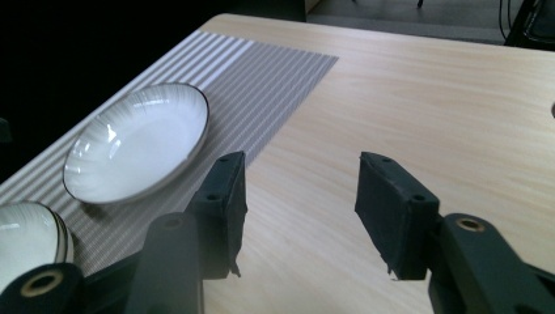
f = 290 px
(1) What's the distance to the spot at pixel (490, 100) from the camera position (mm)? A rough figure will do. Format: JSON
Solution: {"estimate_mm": 276}
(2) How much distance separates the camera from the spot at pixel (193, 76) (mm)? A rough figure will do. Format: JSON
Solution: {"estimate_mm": 436}
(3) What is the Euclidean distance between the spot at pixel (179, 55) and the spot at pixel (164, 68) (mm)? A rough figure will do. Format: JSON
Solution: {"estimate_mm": 37}
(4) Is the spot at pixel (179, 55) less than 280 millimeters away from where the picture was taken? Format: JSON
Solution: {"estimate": false}
